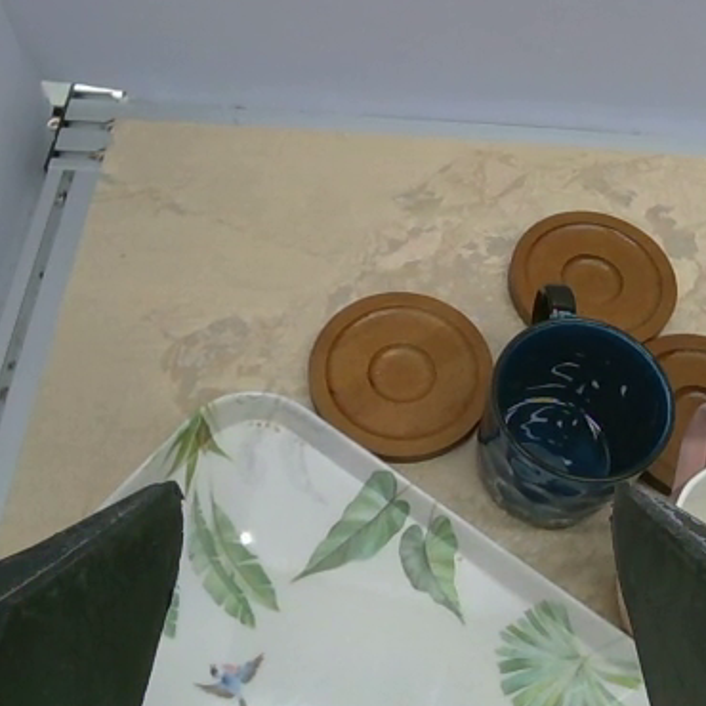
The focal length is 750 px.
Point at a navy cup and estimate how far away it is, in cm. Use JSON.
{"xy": [577, 422], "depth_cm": 41.8}
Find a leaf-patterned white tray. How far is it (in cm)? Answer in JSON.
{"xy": [367, 659], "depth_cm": 36.8}
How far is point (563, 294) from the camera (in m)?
0.40
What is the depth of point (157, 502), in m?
0.14
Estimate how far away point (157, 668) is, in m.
0.36
